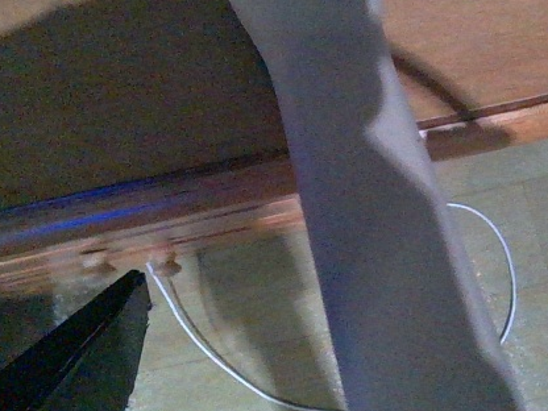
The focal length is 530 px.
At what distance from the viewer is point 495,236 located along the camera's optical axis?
615 mm

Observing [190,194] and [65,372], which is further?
[190,194]

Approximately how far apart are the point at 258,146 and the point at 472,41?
2.74 inches

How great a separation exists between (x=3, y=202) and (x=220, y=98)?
70 mm

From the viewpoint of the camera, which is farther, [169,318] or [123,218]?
[169,318]

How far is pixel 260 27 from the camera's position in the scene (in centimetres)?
14.3

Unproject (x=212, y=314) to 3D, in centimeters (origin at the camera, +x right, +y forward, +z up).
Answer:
(-7.4, 66.4, -13.4)

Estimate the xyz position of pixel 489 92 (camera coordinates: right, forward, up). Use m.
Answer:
(0.062, 0.144, 0.032)

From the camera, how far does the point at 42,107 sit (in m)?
0.161

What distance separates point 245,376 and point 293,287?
119mm

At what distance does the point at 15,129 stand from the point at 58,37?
3.1 cm

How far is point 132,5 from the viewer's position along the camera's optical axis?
0.532 feet

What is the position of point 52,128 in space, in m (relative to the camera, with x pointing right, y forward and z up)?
(-0.066, 0.160, 0.023)

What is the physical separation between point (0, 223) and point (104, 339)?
0.294ft

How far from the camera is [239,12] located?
0.149 metres

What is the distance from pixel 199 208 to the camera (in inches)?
6.10

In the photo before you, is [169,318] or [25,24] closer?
[25,24]

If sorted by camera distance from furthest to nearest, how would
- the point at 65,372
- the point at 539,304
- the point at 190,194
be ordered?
the point at 539,304, the point at 190,194, the point at 65,372

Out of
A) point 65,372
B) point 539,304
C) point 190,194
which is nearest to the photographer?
point 65,372

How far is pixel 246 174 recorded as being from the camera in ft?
0.495

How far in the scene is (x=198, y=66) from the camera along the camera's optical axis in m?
0.157

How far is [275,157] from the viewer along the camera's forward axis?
15.0 centimetres

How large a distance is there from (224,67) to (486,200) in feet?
1.778
